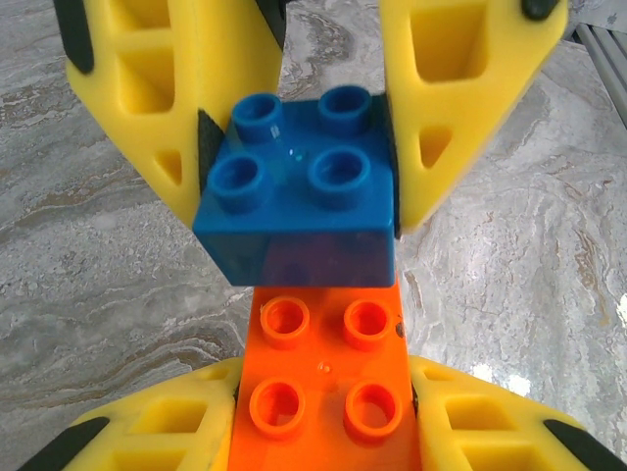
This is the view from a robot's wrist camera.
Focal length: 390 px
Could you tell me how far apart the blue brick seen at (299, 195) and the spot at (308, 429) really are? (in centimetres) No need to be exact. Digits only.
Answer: 4
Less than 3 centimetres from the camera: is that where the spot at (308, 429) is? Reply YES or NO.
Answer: NO
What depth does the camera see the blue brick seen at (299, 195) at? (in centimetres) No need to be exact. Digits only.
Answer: 6
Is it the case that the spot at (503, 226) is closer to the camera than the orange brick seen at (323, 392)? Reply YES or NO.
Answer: NO
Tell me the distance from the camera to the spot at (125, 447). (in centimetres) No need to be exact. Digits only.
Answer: 6
